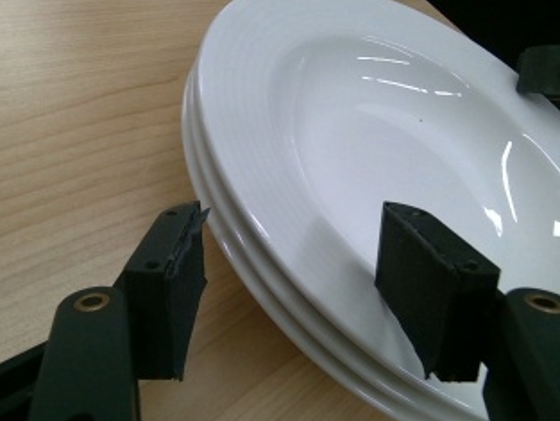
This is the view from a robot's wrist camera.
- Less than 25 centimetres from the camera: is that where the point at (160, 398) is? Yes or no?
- Yes
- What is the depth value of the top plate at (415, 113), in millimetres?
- 216 millimetres
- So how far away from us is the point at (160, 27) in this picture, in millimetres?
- 215 millimetres
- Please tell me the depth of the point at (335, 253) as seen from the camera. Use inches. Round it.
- 4 inches
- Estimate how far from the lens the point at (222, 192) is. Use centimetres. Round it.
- 10 centimetres
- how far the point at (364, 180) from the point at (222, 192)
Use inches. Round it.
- 4 inches
